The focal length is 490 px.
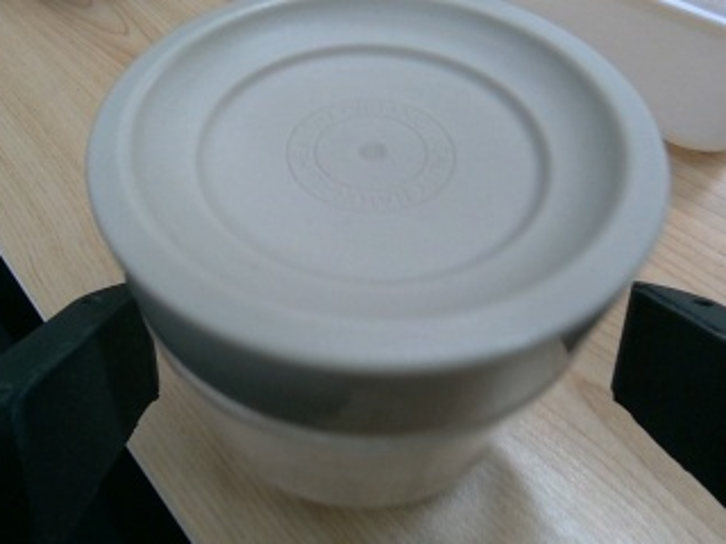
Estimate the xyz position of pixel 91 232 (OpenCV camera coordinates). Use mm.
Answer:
(-93, -14, 164)

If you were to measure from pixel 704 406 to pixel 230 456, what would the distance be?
4.00 inches

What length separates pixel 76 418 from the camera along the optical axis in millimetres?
65

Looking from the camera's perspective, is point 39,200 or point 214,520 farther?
point 39,200

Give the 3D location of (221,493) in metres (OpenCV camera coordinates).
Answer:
(-0.035, 0.054, 0.120)

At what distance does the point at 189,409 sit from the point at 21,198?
0.356 ft

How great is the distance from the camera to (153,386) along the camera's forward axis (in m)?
0.086

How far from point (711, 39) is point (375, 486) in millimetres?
166

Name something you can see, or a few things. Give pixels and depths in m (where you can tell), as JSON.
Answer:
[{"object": "container", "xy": [375, 227]}, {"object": "tub", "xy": [697, 69], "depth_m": 0.165}]

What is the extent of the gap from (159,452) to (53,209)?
3.98 inches

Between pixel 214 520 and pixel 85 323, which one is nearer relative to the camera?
pixel 85 323

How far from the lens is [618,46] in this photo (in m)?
0.179

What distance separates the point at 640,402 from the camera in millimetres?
88

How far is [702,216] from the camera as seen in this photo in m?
0.177

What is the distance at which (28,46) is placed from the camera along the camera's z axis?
230 mm

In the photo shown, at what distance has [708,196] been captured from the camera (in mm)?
183

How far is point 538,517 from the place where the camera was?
12.0cm
